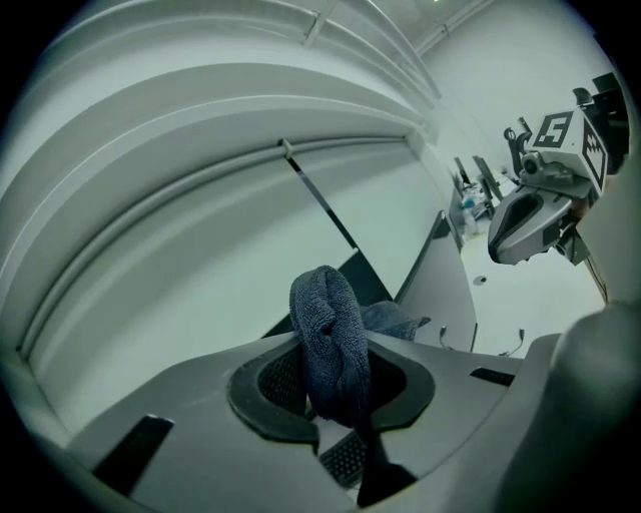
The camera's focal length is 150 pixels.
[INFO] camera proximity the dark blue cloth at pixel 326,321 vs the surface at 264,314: The dark blue cloth at pixel 326,321.
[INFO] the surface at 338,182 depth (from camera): 741mm.
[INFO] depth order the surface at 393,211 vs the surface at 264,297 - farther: The surface at 393,211.
